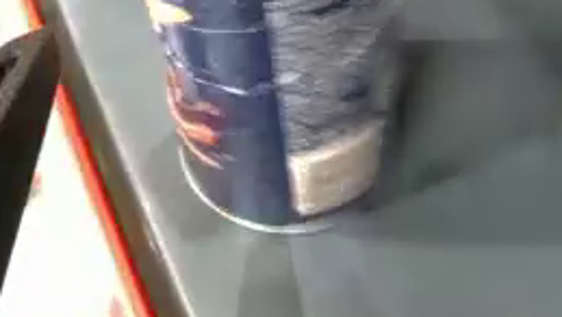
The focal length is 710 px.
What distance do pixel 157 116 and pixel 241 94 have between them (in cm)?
7.7

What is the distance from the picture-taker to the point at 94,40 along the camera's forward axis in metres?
0.25

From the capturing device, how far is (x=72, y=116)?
0.810 ft

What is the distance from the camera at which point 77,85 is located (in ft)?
0.83

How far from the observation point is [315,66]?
164mm

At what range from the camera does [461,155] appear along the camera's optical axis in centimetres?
23.5

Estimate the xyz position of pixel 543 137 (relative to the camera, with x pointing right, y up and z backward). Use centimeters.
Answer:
(8.6, 0.7, -23.5)

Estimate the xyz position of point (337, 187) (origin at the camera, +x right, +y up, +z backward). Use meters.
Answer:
(0.016, -0.008, -0.209)

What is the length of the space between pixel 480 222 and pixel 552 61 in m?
0.07

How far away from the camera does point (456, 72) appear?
9.78 inches

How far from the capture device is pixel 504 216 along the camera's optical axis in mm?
224

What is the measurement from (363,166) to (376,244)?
0.03m

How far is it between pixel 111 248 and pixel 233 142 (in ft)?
0.19

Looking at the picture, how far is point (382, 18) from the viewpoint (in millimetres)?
164

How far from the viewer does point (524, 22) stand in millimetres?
256

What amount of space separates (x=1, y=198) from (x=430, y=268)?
5.79 inches

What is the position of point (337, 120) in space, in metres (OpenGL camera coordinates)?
(0.014, 0.010, -0.183)

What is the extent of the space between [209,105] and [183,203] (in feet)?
0.19
